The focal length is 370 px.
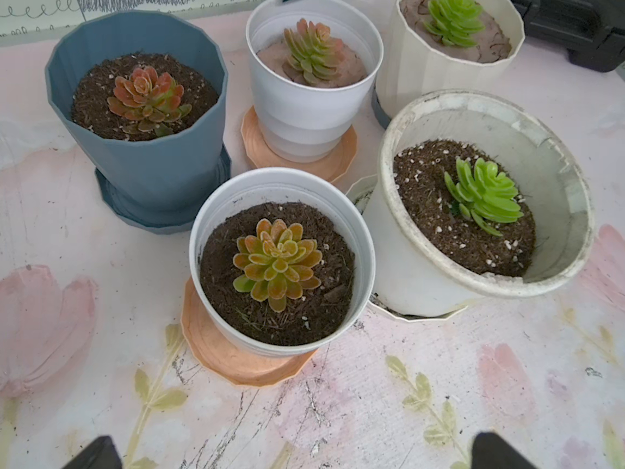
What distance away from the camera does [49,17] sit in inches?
18.18

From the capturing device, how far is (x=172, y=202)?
0.343 meters

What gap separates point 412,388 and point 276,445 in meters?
0.136

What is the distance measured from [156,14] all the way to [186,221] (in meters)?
0.173

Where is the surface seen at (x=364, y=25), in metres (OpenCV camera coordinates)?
(0.048, -0.186, 0.359)

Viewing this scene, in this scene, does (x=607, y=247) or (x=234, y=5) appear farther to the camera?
(x=234, y=5)

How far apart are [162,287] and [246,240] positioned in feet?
0.455

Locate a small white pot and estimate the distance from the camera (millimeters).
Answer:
[277,181], 289 millimeters

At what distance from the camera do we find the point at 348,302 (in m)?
0.277

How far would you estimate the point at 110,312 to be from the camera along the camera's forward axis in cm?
32.7

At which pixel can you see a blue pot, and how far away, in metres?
[147,166], 0.282 metres

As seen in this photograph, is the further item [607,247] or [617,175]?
[617,175]

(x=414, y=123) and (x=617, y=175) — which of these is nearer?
(x=414, y=123)

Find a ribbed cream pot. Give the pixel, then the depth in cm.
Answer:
[430,77], 38.0 cm

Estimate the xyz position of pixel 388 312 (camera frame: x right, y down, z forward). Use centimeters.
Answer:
(7.4, 7.3, 36.5)

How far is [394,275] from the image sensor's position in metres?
0.311

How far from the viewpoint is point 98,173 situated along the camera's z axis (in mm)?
361

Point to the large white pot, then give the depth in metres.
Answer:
(402, 262), 0.282 metres

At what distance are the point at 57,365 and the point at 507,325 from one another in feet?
1.430

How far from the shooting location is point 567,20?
572 mm

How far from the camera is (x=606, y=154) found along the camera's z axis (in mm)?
533
